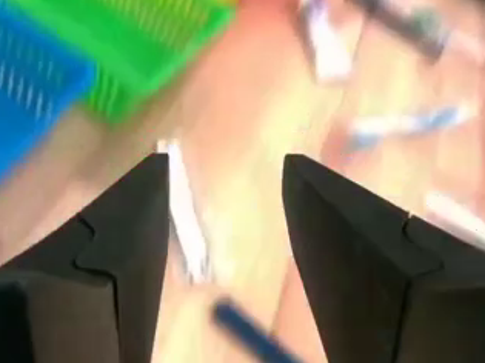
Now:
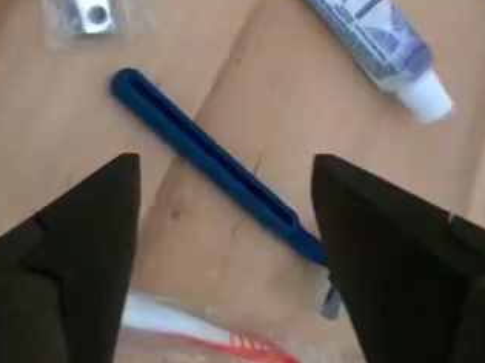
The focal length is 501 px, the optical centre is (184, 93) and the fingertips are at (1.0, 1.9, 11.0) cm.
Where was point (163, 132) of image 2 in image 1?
[246, 346]
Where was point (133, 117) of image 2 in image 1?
[227, 334]
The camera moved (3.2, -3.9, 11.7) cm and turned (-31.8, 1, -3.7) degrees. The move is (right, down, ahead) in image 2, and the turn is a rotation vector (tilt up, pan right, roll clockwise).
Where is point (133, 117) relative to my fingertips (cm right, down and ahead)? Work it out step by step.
Same point in image 1: (227, 334)
Lens distortion: small
Without the rotation = (227, 334) rotated by (31.8, -1, 3.7) degrees = (209, 41)
Disparity in x = 209 - 133 = 76 px
Pixels from centre = 209 - 184 = 25 px
Depth = (focal length * move right - pixels from centre * move ahead) / disparity = (501 * 3.2 - 25 * 11.7) / 76 = (1603.2 - 292.5) / 76 = 1310.7 / 76 = 17.2 cm
Right of the camera = (x - centre x) * depth / focal length = (133 - 184) * 17.2 / 501 = -1.8 cm
Down from the camera = (y - centre y) * depth / focal length = (117 - 93) * 17.2 / 501 = 0.8 cm
Offset = (right, down, depth) - fingertips = (-1.8, 0.8, 17.2) - (1.0, 1.9, 11.0) = (-2.8, -1.1, 6.2) cm
Between the fingers? no
